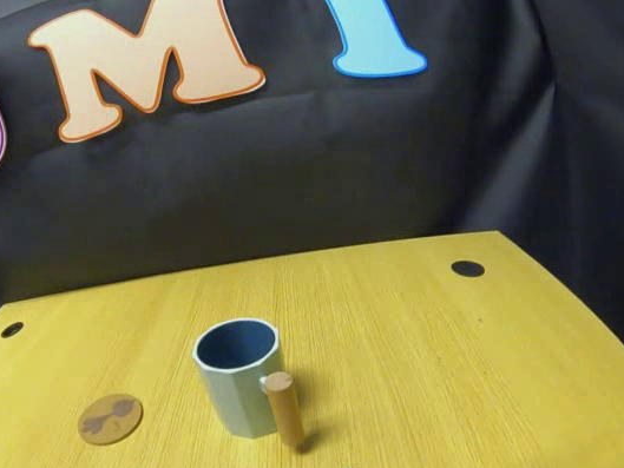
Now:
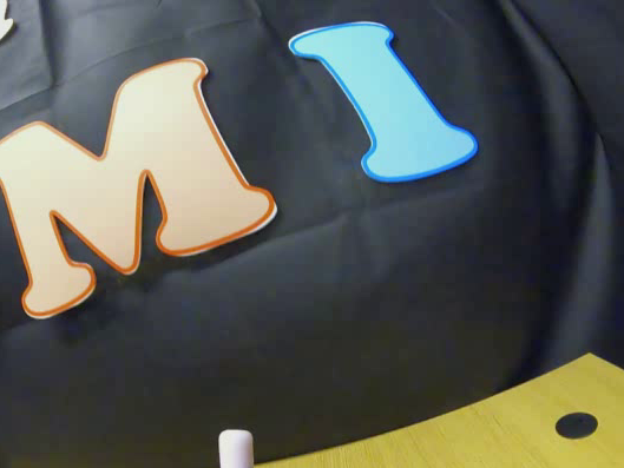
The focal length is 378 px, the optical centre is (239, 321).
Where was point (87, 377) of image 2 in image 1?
[103, 193]
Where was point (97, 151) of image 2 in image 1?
[134, 31]
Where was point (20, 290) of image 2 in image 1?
[58, 122]
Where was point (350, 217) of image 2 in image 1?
[318, 93]
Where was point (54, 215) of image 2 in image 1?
[94, 71]
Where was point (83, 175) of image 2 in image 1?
[120, 46]
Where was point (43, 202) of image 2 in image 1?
[85, 62]
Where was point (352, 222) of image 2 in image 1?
[318, 96]
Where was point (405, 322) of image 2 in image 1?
[346, 170]
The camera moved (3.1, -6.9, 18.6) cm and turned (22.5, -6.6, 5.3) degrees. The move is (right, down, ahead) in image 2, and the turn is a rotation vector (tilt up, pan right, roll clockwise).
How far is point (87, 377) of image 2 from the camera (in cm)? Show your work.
In image 1: (103, 193)
Lens distortion: too large to triangulate
Depth: about 47.8 cm
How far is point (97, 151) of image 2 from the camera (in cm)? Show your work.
In image 1: (134, 31)
Lens distortion: too large to triangulate
Depth: about 40.7 cm
